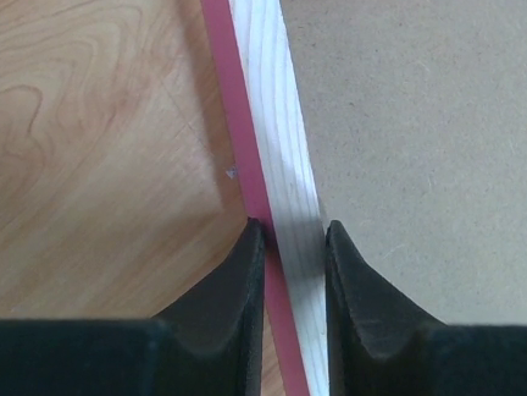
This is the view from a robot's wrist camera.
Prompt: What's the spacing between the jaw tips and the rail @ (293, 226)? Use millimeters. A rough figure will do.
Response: Straight-line range from the fingertips to the rail @ (293, 226): 5 millimeters.

